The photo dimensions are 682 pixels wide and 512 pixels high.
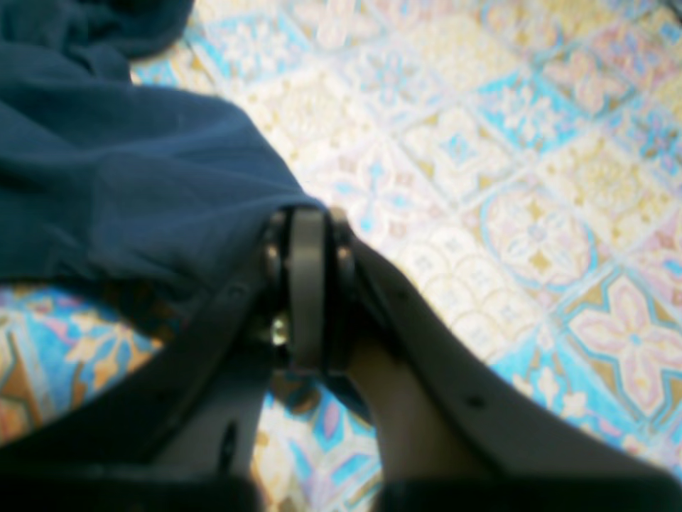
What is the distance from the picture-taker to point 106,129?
206 millimetres

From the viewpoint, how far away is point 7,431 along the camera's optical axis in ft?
0.586

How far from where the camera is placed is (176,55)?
12.21 inches

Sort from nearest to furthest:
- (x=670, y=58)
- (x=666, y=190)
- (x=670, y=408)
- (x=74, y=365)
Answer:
1. (x=74, y=365)
2. (x=670, y=408)
3. (x=666, y=190)
4. (x=670, y=58)

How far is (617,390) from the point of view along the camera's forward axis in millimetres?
250

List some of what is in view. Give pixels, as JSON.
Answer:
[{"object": "shirt", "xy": [39, 157]}]

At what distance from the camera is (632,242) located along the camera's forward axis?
12.13 inches

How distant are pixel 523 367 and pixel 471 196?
12.7 cm

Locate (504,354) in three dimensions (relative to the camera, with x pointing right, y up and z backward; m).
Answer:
(0.100, -0.061, -0.248)

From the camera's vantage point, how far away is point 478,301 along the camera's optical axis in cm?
26.3

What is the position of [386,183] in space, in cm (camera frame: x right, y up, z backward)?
(3.3, 5.4, -29.3)

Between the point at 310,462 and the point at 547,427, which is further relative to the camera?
the point at 310,462

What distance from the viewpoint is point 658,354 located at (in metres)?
0.268

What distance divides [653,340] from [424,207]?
0.174 meters

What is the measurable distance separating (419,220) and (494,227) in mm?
56

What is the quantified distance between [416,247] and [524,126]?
0.168m

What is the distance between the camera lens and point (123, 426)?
5.0 cm

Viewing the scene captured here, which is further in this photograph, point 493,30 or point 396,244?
point 493,30
